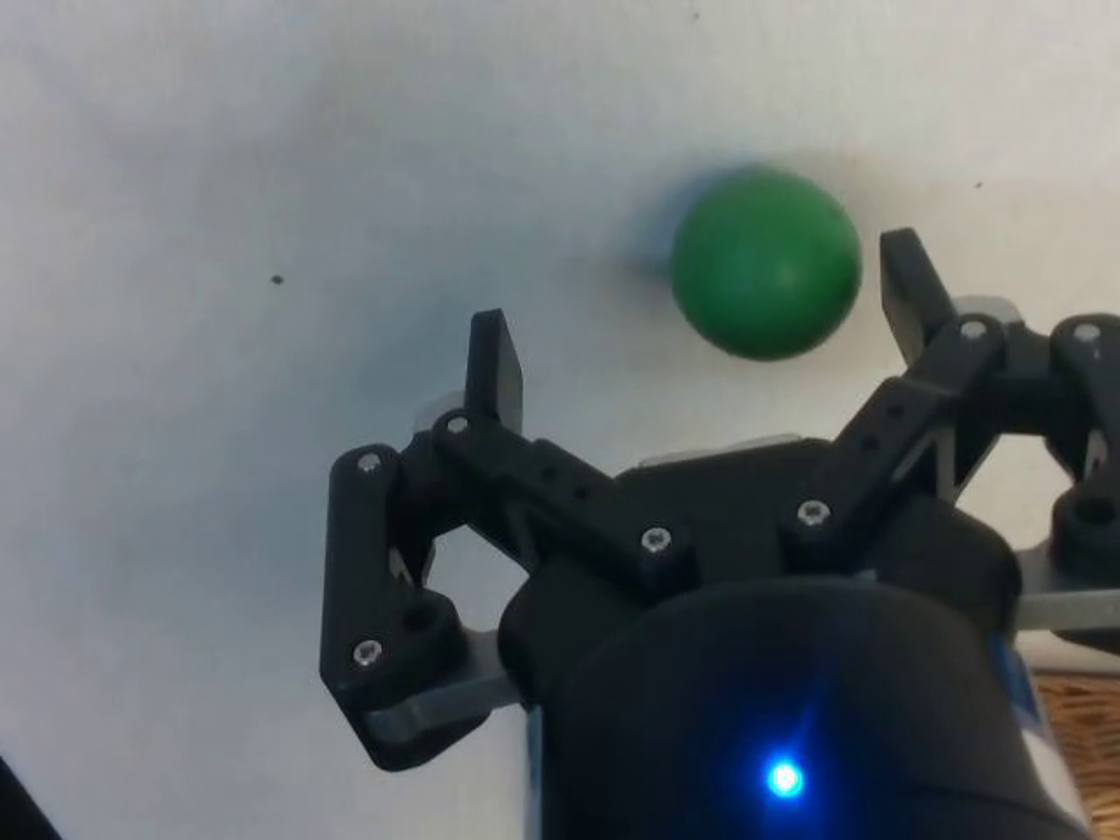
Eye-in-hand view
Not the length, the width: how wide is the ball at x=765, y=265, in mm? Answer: Just about 44 millimetres.
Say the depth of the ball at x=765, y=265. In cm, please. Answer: Somewhere near 22.6 centimetres.
